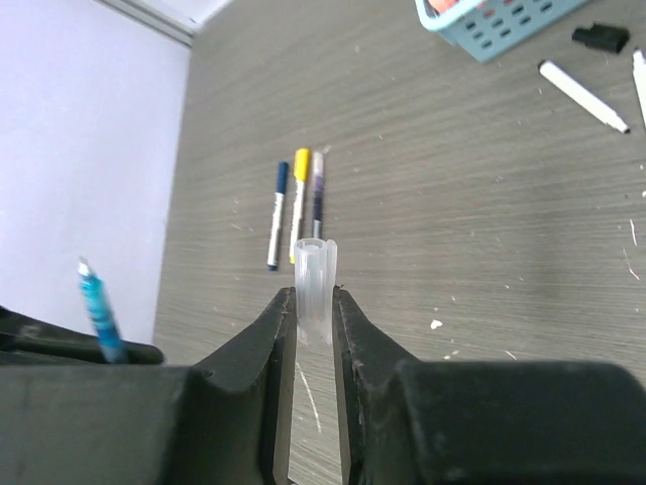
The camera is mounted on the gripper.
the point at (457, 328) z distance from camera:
323 mm
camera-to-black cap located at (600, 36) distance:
268 mm
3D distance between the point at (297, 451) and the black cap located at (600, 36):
457 mm
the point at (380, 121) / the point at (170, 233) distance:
496 mm
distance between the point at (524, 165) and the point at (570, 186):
38 mm
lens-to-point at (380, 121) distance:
415 mm
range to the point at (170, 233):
754 mm
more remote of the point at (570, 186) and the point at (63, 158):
the point at (63, 158)
